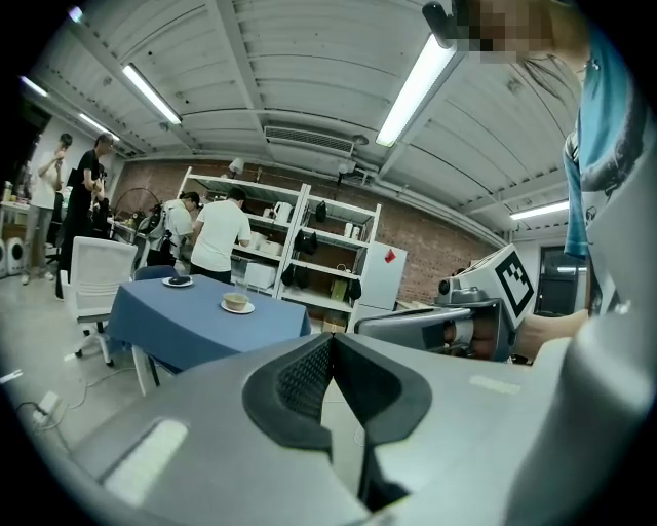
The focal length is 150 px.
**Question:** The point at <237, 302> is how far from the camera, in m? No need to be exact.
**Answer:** ~0.6 m

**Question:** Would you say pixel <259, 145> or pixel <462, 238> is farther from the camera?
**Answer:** Pixel <462, 238>

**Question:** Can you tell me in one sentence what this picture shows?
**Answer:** A fisheye view over a black gripper shows a workshop-like room with a cloth-covered table, white shelves against a brick wall, and several people standing around.

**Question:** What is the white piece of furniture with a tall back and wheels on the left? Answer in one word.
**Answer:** Chair

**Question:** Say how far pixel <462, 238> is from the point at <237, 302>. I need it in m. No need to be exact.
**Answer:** ~3.9 m

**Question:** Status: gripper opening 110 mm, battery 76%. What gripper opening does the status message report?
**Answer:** The reported gripper opening is 110 mm.

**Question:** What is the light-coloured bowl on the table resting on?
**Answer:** A white plate

